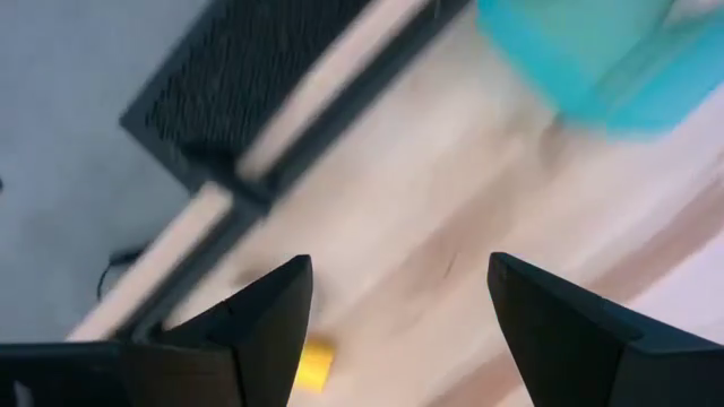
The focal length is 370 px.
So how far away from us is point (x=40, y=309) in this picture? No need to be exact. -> About 1150 millimeters.
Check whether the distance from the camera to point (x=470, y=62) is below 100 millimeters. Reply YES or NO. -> NO.
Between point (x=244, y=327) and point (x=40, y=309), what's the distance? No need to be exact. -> About 1514 millimeters.
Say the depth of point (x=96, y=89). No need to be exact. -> About 1038 millimeters.
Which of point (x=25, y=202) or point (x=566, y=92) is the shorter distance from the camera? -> Point (x=566, y=92).
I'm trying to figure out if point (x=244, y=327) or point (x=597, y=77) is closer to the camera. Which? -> Point (x=244, y=327).
